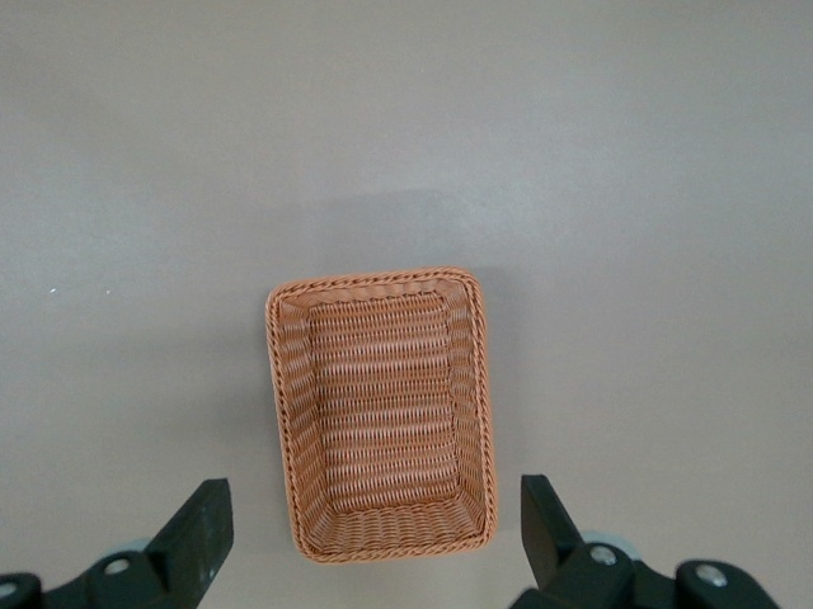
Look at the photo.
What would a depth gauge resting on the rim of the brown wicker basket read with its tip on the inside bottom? About 6 centimeters.
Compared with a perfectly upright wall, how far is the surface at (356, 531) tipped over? About 20°.
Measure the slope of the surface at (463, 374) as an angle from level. About 65°.
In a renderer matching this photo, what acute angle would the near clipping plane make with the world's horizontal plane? About 6°.
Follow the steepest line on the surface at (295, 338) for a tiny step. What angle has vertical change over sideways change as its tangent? About 67°.
